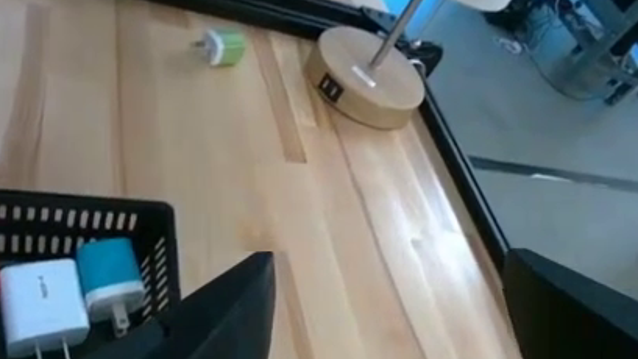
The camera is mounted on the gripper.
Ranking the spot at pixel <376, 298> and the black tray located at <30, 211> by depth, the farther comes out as the spot at pixel <376, 298>.
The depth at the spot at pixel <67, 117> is 0.406 m.
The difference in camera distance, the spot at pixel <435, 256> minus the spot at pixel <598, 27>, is -2.674 m.
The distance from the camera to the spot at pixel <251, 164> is 0.457 m.
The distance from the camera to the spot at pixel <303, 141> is 0.505 m.
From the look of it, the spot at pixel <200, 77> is 0.502 m from the camera.
